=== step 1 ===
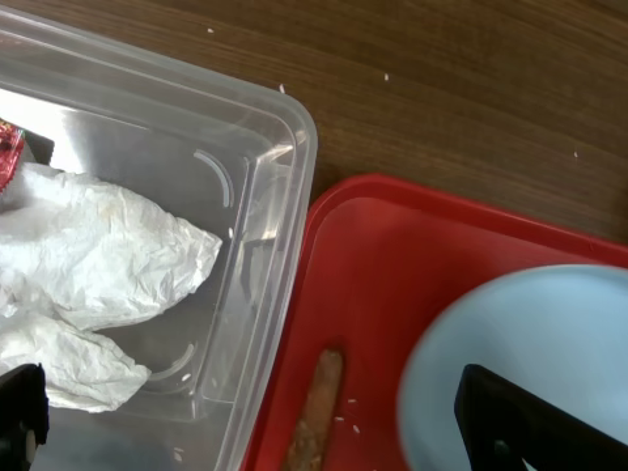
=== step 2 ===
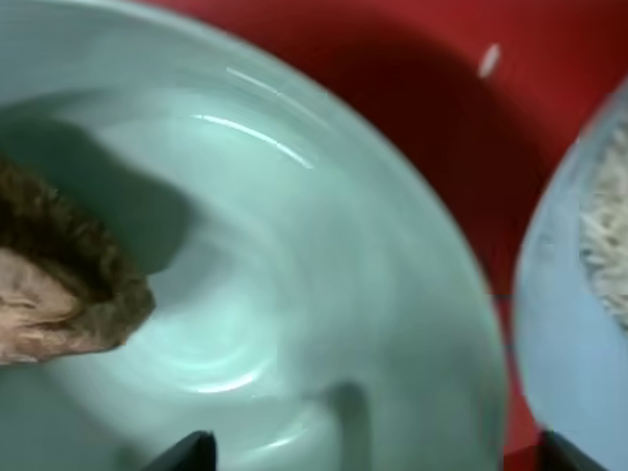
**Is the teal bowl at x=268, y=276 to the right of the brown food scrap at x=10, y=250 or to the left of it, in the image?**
right

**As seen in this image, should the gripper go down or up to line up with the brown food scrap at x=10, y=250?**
up

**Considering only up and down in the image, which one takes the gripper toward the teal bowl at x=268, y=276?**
up

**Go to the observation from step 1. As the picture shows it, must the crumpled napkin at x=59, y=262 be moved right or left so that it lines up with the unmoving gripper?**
right

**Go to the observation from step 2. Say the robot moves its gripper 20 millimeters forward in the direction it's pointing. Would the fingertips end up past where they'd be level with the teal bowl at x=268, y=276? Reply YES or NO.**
NO.

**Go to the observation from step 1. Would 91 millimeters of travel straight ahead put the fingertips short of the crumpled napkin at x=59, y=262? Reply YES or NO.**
YES.

